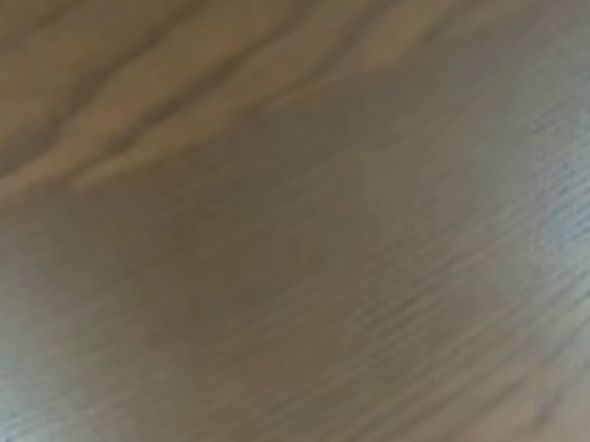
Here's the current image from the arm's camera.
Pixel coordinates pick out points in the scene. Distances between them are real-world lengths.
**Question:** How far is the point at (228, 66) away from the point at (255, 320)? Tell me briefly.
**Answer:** Close to 9.6 centimeters.

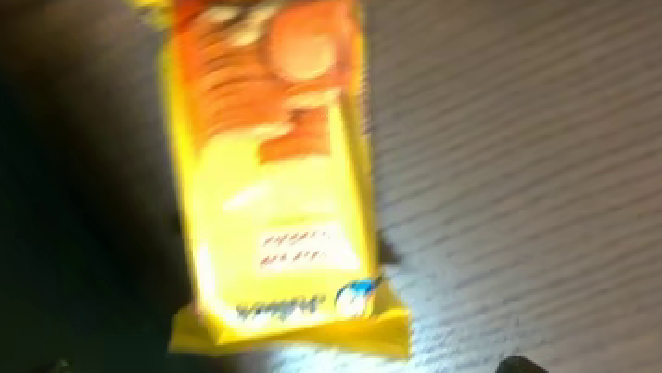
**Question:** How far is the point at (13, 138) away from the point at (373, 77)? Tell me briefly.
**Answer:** Close to 10.0 centimeters.

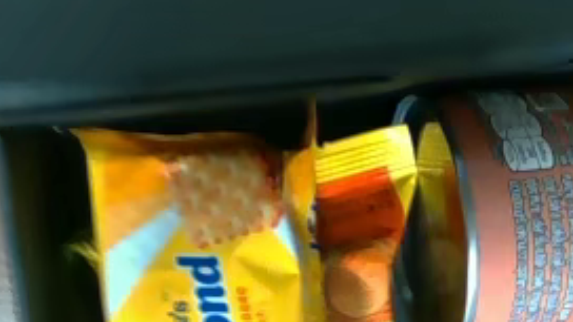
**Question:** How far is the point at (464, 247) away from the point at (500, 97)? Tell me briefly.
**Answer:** Close to 3.9 centimeters.

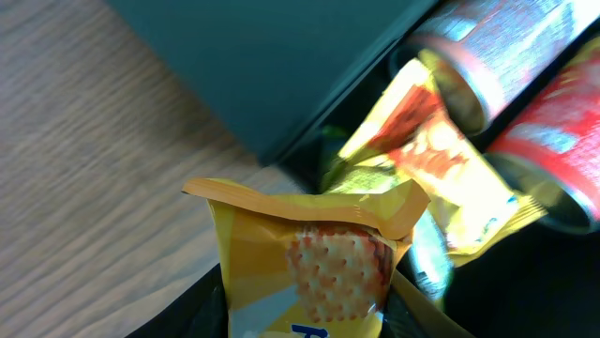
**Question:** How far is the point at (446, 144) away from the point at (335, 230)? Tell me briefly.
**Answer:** Close to 11.5 centimeters.

